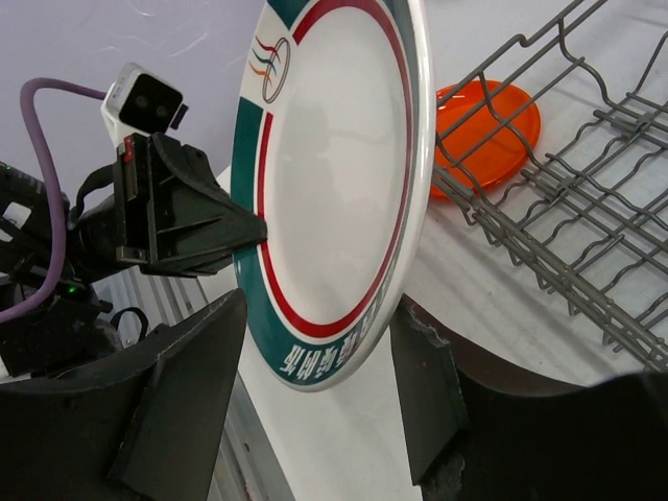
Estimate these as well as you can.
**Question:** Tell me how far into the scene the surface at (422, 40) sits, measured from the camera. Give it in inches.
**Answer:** 4.1 in

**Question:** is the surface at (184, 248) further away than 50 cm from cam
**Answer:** no

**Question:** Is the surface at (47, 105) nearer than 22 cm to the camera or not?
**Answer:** no

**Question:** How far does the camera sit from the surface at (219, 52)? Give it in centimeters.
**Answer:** 58.6 cm

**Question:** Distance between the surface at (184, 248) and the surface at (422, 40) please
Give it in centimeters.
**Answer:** 22.0 cm

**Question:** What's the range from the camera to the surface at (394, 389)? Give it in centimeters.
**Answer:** 35.6 cm

